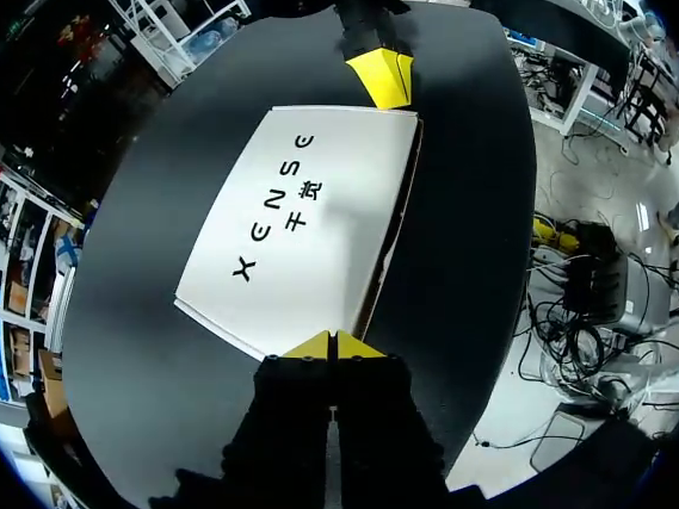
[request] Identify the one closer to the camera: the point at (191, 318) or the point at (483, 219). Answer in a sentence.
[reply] The point at (483, 219) is closer to the camera.
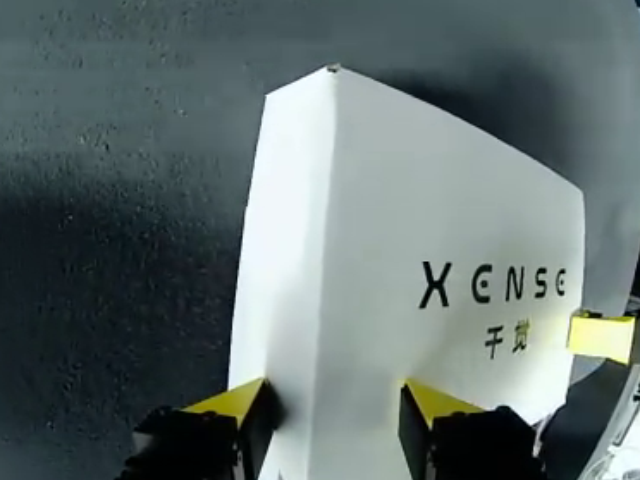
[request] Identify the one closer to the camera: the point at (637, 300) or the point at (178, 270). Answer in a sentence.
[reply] The point at (178, 270) is closer to the camera.
